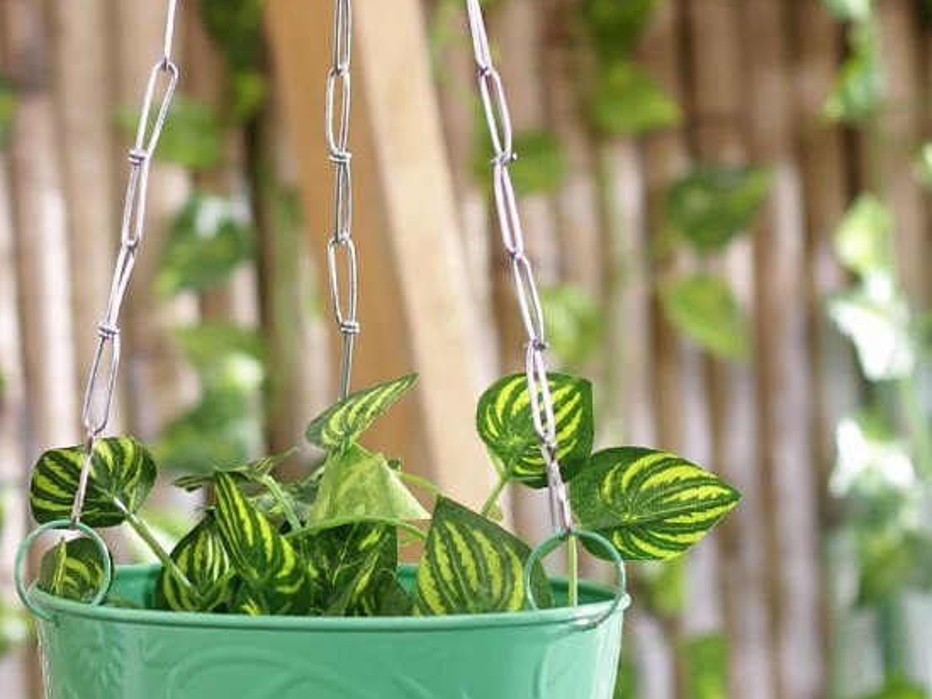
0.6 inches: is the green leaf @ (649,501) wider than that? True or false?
true
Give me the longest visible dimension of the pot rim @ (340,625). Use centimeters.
around 19.0 centimeters
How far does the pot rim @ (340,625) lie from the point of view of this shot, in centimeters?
around 93.2 centimeters
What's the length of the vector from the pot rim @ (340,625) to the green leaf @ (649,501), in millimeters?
around 140 millimeters
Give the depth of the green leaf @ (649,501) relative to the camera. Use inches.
around 39.8 inches
